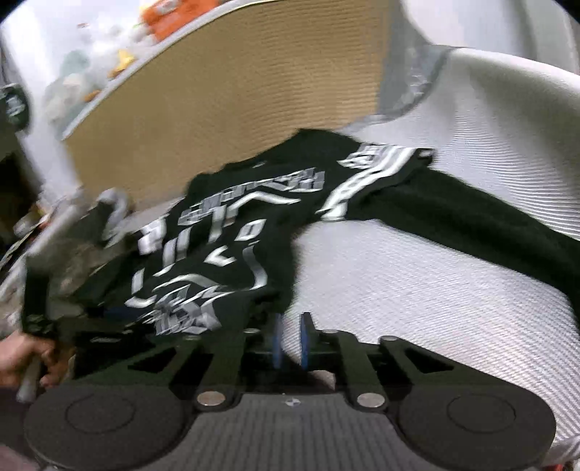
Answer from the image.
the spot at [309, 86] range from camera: 21 inches
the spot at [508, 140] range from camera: 10 inches
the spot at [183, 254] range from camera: 17 inches
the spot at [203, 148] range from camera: 26 inches
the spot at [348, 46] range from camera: 18 inches
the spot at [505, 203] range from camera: 9 inches
